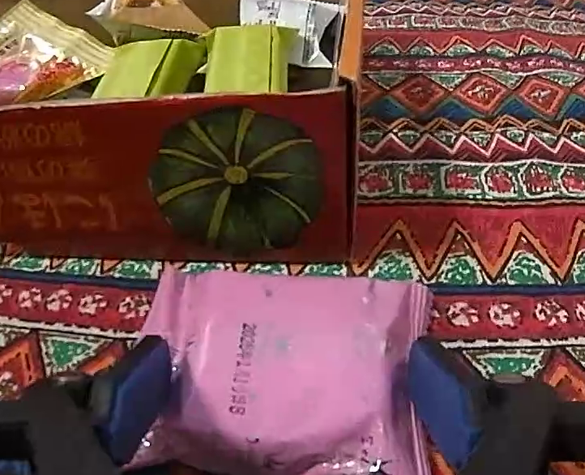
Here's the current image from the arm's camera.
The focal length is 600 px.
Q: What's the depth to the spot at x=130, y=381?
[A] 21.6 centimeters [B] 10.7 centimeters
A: [B] 10.7 centimeters
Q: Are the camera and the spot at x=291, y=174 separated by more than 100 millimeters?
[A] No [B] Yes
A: [B] Yes
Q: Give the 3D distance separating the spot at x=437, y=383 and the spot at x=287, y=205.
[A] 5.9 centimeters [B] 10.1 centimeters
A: [B] 10.1 centimeters
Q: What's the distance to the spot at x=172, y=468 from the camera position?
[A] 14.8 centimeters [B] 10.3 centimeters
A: [A] 14.8 centimeters
